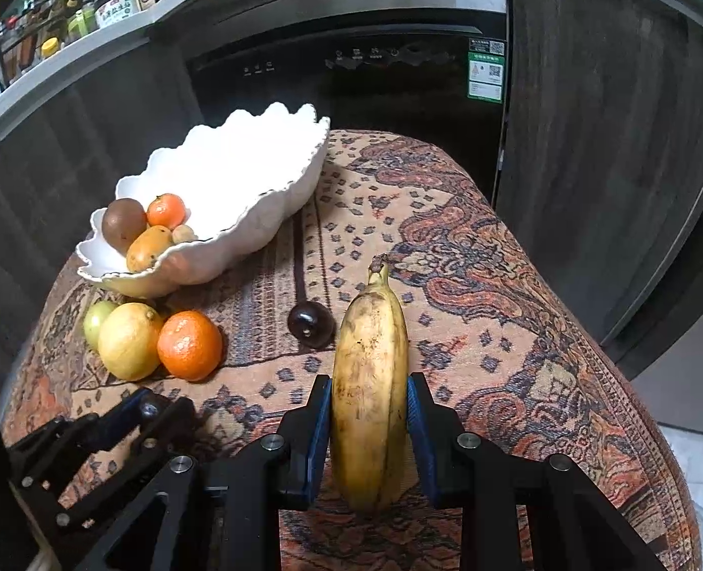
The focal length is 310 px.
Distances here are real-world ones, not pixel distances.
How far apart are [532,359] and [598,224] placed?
361 millimetres

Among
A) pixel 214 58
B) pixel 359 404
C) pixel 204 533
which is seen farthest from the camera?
pixel 214 58

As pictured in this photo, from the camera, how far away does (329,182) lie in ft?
1.006

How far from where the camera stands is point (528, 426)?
13.0 cm

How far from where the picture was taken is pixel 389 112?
0.404 metres

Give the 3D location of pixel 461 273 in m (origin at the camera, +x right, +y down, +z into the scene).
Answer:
(0.075, -0.009, 0.203)

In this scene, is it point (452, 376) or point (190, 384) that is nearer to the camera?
point (452, 376)

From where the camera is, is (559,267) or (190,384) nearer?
(190,384)

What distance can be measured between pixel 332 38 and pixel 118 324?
43.1 centimetres

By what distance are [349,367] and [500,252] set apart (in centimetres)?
17.0

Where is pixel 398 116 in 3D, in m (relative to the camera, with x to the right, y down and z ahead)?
(0.064, -0.247, 0.401)

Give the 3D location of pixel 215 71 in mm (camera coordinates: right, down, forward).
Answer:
(-264, -411, 449)

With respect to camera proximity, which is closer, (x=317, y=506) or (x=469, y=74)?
(x=317, y=506)

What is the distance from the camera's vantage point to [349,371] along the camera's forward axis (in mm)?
109

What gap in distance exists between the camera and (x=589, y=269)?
0.418 meters

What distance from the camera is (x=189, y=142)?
345 millimetres

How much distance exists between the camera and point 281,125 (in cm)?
32.2

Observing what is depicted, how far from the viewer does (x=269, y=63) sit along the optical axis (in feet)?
1.329

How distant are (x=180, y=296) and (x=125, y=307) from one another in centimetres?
6.8

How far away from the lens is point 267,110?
0.333m

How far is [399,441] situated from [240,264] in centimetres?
20.2

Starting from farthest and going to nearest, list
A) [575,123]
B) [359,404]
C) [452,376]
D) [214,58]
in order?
1. [214,58]
2. [575,123]
3. [452,376]
4. [359,404]

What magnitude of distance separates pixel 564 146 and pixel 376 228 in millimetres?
296
